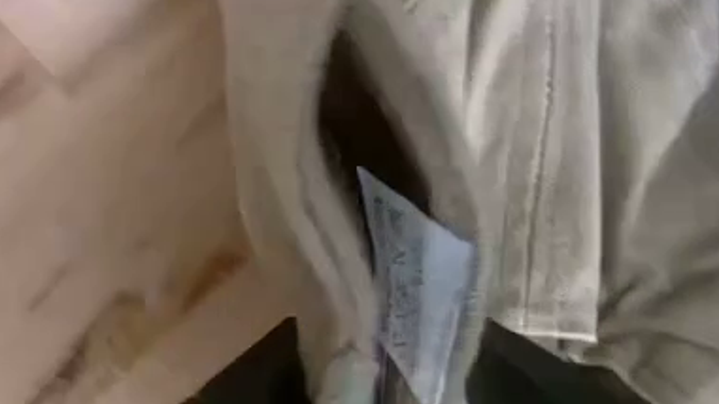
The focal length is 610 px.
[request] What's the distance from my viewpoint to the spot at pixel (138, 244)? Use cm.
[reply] 11.3 cm.
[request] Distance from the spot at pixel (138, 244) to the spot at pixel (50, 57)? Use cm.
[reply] 3.6 cm.
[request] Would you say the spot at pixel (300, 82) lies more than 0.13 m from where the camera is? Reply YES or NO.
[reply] NO.
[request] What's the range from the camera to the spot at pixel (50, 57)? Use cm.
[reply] 10.3 cm.
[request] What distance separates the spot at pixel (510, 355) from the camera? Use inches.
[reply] 3.4 in.
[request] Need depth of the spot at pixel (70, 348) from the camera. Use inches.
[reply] 4.3 in.
